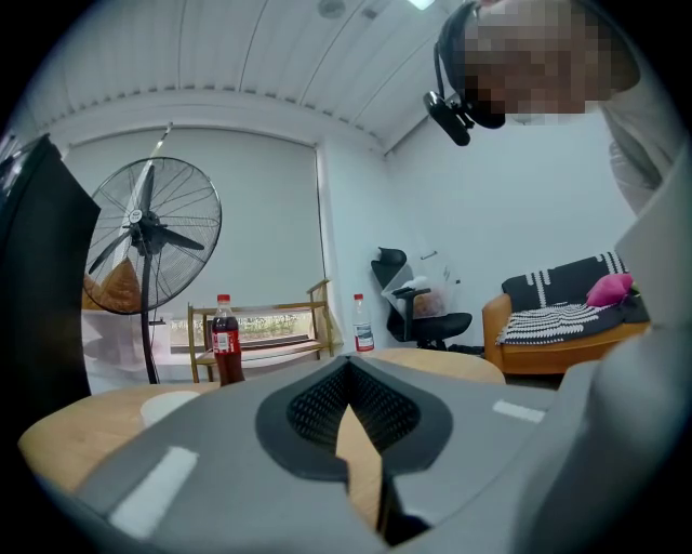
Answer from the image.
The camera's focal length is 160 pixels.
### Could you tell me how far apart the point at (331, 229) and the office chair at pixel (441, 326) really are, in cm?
Roughly 108.4 cm.

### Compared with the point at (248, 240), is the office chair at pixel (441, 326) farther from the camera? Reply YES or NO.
NO.

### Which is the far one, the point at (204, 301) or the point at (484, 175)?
The point at (484, 175).

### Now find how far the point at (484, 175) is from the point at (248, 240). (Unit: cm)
Roughly 213.7 cm.

